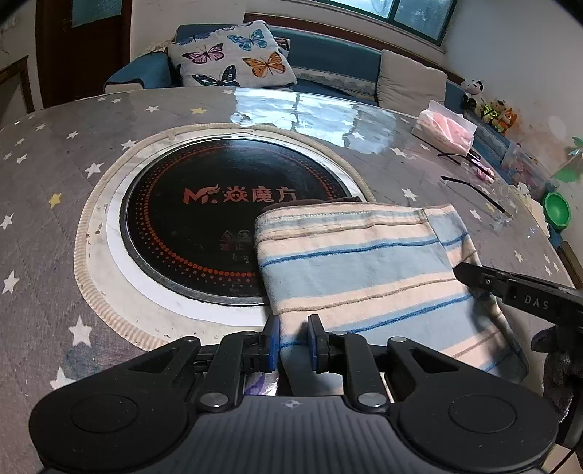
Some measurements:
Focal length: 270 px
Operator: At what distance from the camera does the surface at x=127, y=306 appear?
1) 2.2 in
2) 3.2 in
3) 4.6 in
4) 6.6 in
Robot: 4) 6.6 in
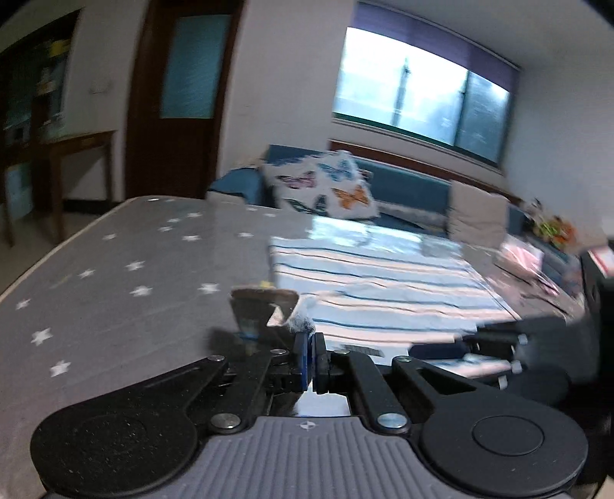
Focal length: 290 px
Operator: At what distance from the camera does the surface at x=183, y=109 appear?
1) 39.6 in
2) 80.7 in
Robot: 2) 80.7 in
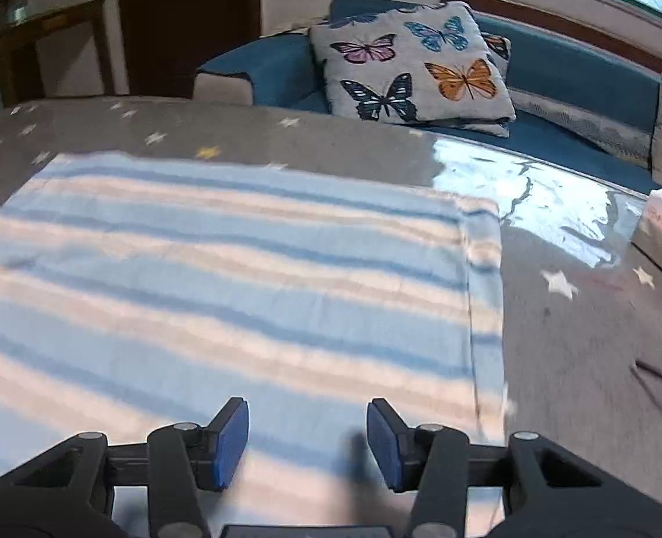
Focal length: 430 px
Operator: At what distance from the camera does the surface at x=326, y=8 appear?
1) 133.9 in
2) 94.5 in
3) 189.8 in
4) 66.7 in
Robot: 4) 66.7 in
